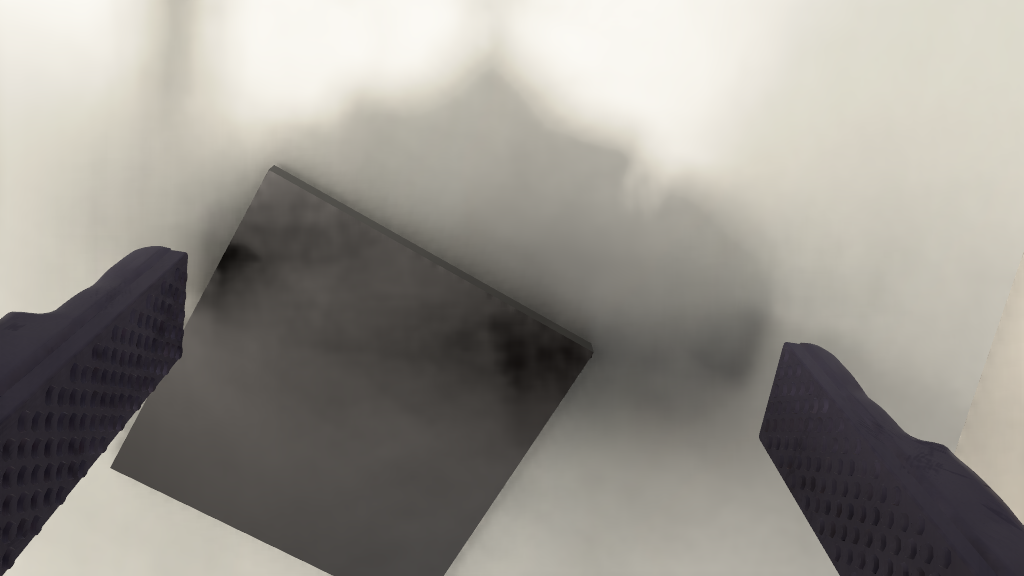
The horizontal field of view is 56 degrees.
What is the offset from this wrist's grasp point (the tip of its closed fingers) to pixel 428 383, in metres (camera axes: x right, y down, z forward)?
(-0.015, 0.010, 0.026)

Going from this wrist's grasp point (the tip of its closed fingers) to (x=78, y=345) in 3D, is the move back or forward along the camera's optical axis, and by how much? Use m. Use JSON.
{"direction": "back", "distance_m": 0.060}

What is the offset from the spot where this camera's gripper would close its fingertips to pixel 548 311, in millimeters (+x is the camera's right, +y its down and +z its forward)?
(15, -7, 28)

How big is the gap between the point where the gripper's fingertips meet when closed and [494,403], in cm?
3.3

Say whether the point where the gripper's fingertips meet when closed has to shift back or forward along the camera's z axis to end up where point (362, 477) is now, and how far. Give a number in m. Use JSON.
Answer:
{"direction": "forward", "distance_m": 0.034}

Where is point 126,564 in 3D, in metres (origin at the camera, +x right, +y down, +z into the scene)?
(-0.103, 0.074, 0.255)

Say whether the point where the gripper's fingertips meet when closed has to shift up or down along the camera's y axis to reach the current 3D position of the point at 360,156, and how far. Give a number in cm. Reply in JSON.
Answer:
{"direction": "up", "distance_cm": 4.4}

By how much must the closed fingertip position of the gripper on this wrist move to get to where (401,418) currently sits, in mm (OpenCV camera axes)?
(-21, 19, 29)

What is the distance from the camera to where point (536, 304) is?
23.5 centimetres

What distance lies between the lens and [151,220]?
0.741 ft

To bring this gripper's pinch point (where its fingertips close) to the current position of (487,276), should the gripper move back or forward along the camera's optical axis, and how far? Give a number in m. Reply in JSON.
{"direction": "forward", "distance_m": 0.025}

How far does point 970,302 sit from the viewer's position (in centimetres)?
23.8

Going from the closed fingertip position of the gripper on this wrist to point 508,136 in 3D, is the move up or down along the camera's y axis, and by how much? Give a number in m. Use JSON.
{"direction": "up", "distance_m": 0.048}

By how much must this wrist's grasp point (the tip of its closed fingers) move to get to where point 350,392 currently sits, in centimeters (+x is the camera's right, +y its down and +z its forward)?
(-3.4, 1.3, 2.7)

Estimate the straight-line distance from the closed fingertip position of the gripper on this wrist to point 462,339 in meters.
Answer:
0.024

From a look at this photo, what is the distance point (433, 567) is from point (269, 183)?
0.108 m

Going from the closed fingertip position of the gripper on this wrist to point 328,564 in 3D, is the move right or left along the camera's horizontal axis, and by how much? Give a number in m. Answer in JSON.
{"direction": "left", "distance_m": 0.042}

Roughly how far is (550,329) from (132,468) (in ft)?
0.363

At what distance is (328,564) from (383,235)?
0.091 metres

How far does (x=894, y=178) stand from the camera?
227mm
